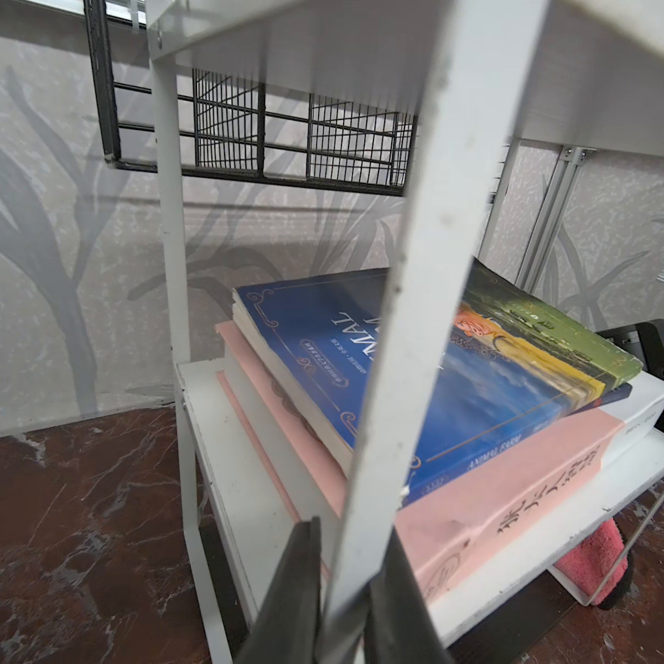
**Closer to the jaws, the pink book at 470,517 or is it the thin white leg at 164,72?**
The pink book.

**How much do the fingers need to go left or right to get in line with the blue book at 525,367 in cm? Round it.**
Right 10 centimetres.

**what is distance of the blue book at 525,367 to the camera
I need it in cm. Round it.**
Around 20 centimetres.

